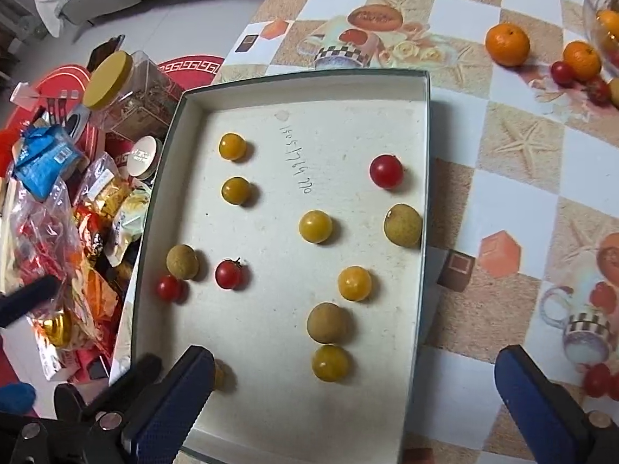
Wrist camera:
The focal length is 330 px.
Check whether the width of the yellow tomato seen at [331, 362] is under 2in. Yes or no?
yes

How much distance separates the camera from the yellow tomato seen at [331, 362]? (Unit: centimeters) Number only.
20.1

